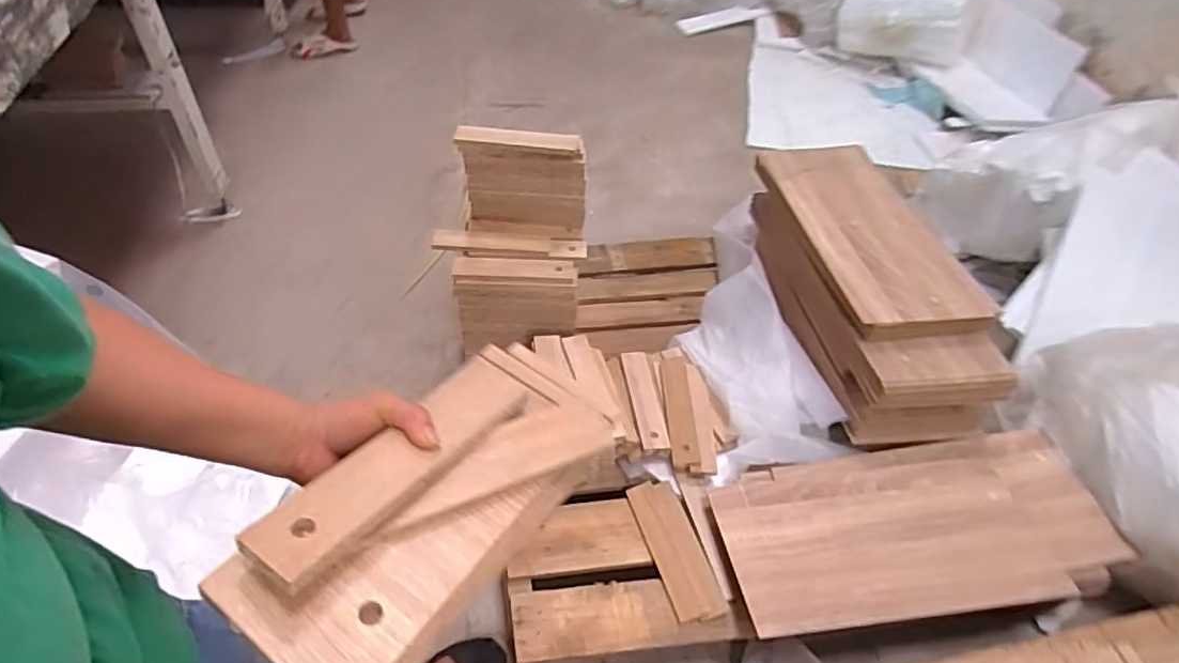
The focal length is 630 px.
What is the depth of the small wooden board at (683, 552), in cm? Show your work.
Edges: (647, 482), (707, 621)
True span ≈ 26.2 cm
Apparent span = √((707 − 647)² + (621 − 482)²) = 151 px
Distance = focal length × true span ÷ apparent span = 630 × 26.2 ÷ 151 = 109.3 cm
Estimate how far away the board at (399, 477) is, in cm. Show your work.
Edges: (262, 572), (507, 374)
True span ≈ 23.1 cm
Apparent span = √((507 − 262)² + (572 − 374)²) = 315 px
Distance = focal length × true span ÷ apparent span = 630 × 23.1 ÷ 315 = 46.2 cm
